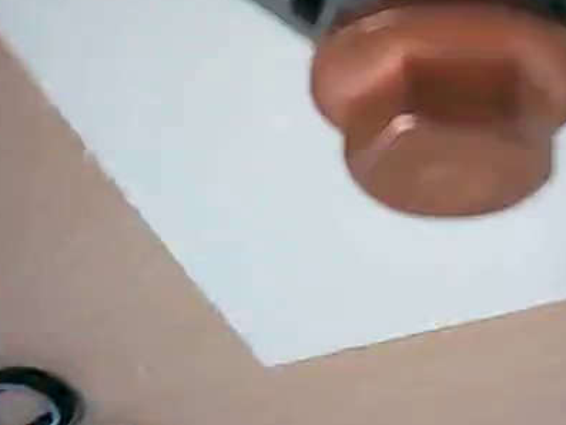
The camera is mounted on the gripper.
What's the camera depth reading for the spot at column 144, row 378? about 26.9 cm
What's the camera depth reading for the spot at column 137, row 244? about 25.6 cm
What's the camera depth reading for the spot at column 405, row 388? about 26.1 cm
What's the camera depth reading for the spot at column 208, row 411? about 27.2 cm
What's the camera depth reading for the spot at column 224, row 375? about 26.7 cm
